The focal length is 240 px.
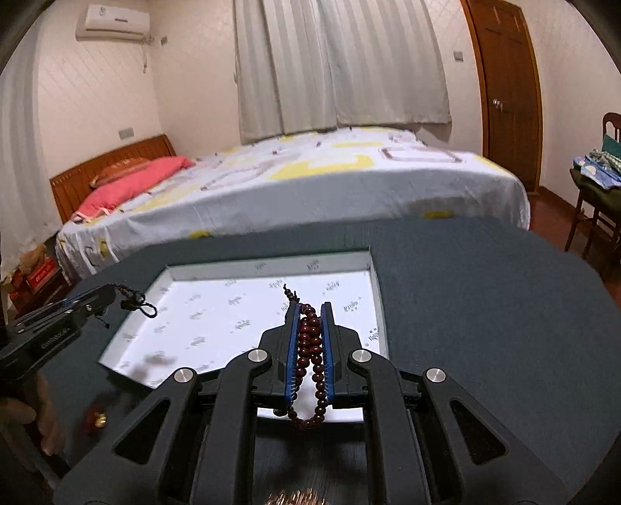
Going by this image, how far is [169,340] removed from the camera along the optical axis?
0.251 meters

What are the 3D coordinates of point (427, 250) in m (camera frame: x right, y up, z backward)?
(0.183, 0.000, -0.342)

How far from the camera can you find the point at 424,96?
1387 millimetres

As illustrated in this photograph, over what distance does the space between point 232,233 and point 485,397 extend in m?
0.578

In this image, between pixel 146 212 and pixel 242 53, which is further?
pixel 242 53

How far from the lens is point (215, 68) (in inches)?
59.64

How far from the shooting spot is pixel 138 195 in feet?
3.522

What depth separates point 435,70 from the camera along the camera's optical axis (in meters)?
1.251

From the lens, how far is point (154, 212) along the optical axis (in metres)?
0.621

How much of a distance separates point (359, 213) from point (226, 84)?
6.311 feet

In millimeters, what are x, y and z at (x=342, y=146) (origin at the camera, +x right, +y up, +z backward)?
(128, 410, -873)

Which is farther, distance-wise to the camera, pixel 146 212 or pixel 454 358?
pixel 146 212

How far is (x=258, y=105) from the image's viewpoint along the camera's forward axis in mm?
1626

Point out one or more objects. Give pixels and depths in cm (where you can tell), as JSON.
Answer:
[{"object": "dark table", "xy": [484, 303], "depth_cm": 22.3}, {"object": "red-brown bead bracelet", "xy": [310, 361]}]

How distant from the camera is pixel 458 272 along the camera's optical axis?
11.05 inches

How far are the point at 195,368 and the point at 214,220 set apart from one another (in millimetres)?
430

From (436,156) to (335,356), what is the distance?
659 mm

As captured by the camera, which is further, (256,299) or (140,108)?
(140,108)
